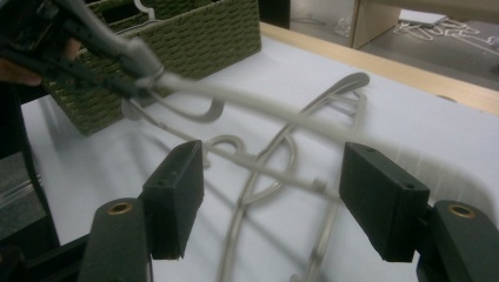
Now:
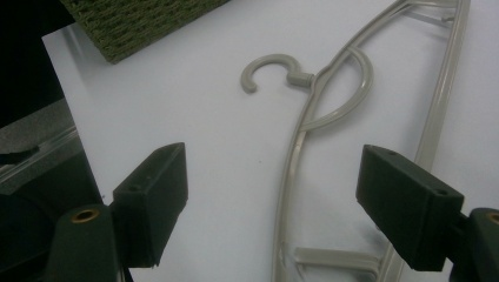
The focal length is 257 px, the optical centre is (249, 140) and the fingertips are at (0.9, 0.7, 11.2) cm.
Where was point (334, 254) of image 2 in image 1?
out of view
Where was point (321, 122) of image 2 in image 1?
[258, 196]
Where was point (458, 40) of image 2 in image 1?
[359, 125]
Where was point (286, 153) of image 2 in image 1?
[229, 222]
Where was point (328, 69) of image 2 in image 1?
[266, 151]
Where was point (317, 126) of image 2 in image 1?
[255, 199]
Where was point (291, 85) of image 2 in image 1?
[237, 162]
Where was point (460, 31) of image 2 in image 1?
[361, 118]
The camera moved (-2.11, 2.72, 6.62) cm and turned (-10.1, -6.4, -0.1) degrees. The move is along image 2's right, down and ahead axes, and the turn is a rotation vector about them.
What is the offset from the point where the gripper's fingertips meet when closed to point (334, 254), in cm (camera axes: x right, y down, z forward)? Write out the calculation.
Match in image 1: out of view, so can't triangulate
Depth by eye ≈ 16.1 cm
Right of the camera = (x − centre x) × depth ÷ focal length = (334 − 249) × 16.1 ÷ 257 = 5.3 cm
Down from the camera = (y − centre y) × depth ÷ focal length = (254 − 140) × 16.1 ÷ 257 = 7.1 cm
Offset = (right, down, depth) − fingertips = (5.3, 7.1, 16.1) − (0.9, 0.7, 11.2) = (4.4, 6.4, 4.9) cm
Would the fingertips close on that exact spot? no
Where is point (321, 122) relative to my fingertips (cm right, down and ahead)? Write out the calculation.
Match in image 1: (258, 196)
Lens distortion: small
Without the rotation = (258, 196) rotated by (10.1, 6.4, 0.1) degrees = (286, 150)
Disparity in x = 286 − 321 = -35 px
Pixels from centre = 286 − 249 = 37 px
Depth = (focal length × move right − pixels from centre × move ahead) ÷ disparity = (257 × (-2.11) − 37 × 6.62) ÷ (-35) = (-542.27 − 244.94) ÷ (-35) = -787.21 ÷ (-35) = 22.5 cm
Right of the camera = (x − centre x) × depth ÷ focal length = (321 − 249) × 22.5 ÷ 257 = 6.3 cm
Down from the camera = (y − centre y) × depth ÷ focal length = (122 − 140) × 22.5 ÷ 257 = -1.6 cm
Offset = (right, down, depth) − fingertips = (6.3, -1.6, 22.5) − (0.9, 0.7, 11.2) = (5.4, -2.3, 11.3) cm
Would the fingertips close on that exact spot? no
